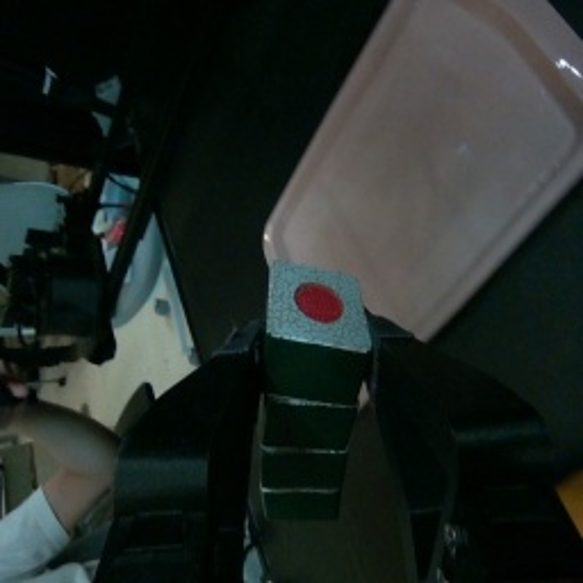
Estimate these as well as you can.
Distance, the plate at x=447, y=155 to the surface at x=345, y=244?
about 82 millimeters
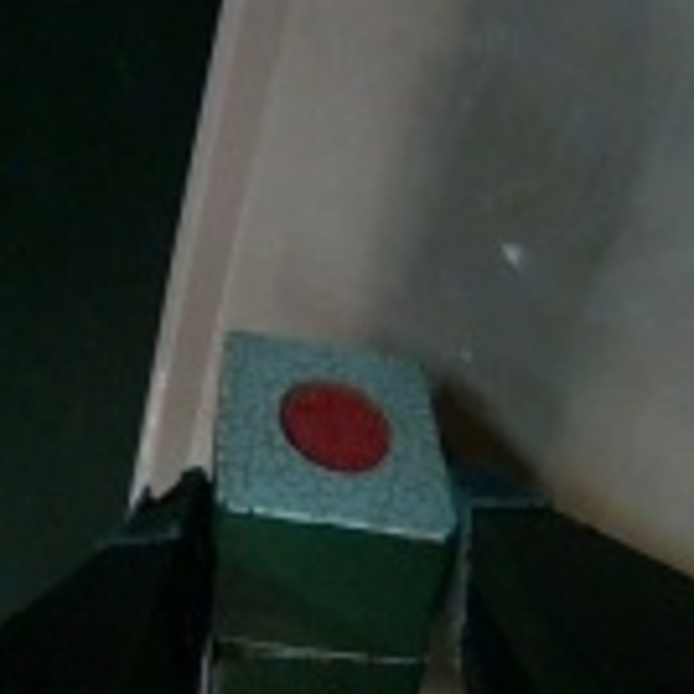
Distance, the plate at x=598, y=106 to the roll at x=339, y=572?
about 74 millimeters
